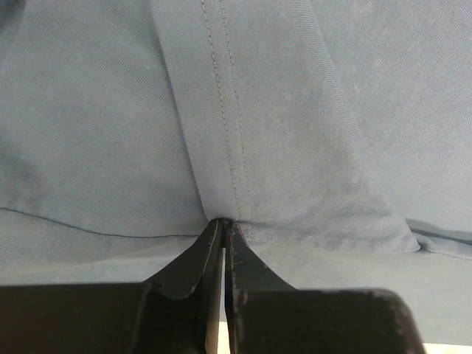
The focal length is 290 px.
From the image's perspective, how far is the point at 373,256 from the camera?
0.603ft

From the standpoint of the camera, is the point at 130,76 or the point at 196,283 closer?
the point at 196,283

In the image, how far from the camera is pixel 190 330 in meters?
0.052

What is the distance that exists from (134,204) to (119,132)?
3.6 cm

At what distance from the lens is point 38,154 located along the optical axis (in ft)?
0.389

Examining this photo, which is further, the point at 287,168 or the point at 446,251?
the point at 446,251

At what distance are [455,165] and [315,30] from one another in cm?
12.0

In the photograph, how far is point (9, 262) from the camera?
130mm

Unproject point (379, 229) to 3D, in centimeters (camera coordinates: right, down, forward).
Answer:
(8.0, 2.9, 16.4)

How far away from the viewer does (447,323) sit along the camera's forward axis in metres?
0.236

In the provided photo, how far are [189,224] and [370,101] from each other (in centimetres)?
10.8

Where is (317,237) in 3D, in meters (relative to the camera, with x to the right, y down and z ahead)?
(0.044, 0.033, 0.163)

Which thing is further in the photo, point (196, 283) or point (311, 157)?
point (311, 157)

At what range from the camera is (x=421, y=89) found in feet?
0.459

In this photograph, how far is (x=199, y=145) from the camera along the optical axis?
12.9cm

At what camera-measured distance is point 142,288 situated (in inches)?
1.34

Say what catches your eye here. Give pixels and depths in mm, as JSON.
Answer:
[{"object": "blue cloth", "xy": [221, 147], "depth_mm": 131}]

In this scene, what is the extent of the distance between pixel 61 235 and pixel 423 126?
0.189 m
